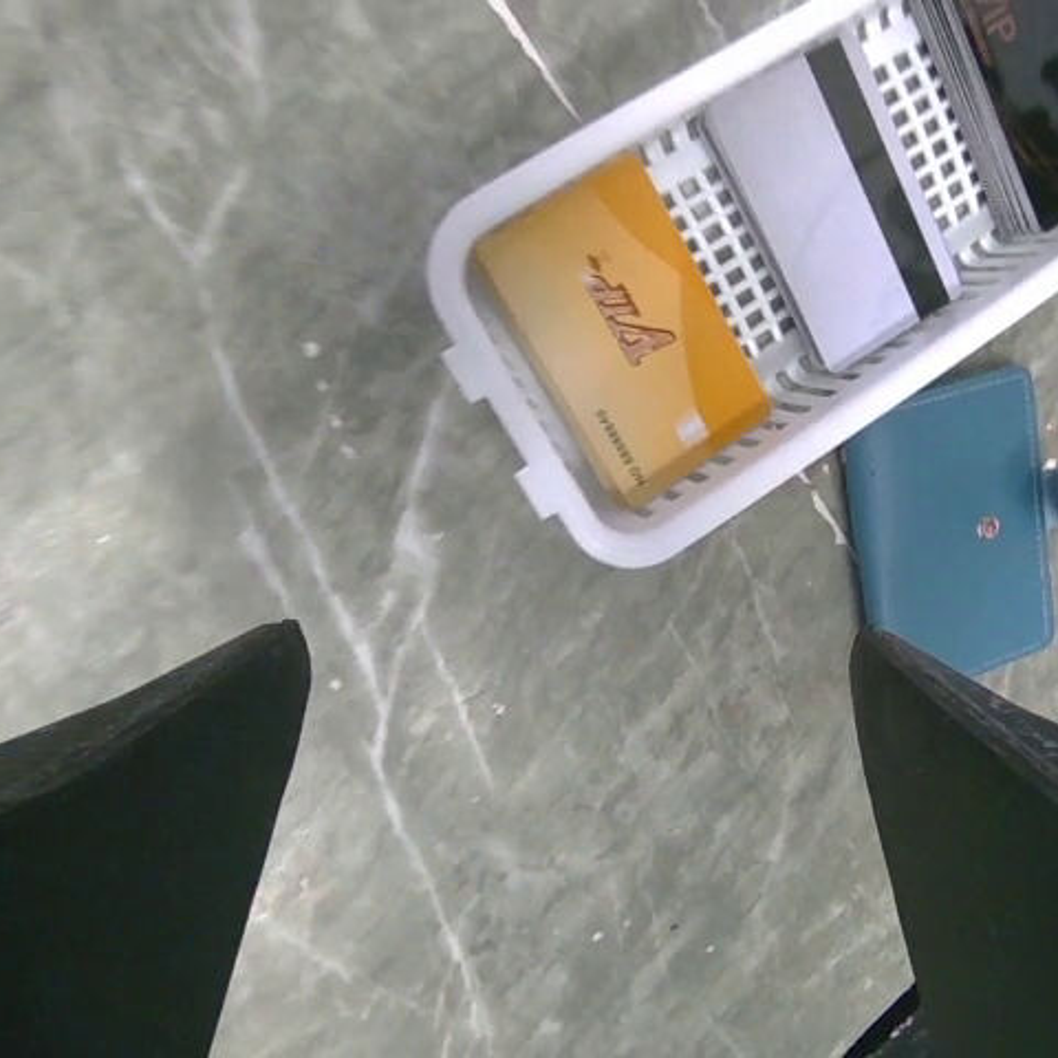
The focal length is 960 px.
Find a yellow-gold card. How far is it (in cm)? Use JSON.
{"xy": [594, 274], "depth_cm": 26.6}
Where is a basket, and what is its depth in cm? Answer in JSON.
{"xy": [677, 519], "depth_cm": 26.1}
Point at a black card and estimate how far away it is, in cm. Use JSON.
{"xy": [1041, 42], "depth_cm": 30.1}
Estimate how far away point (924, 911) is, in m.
0.114
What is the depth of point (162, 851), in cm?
10.2
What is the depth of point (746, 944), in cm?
34.2
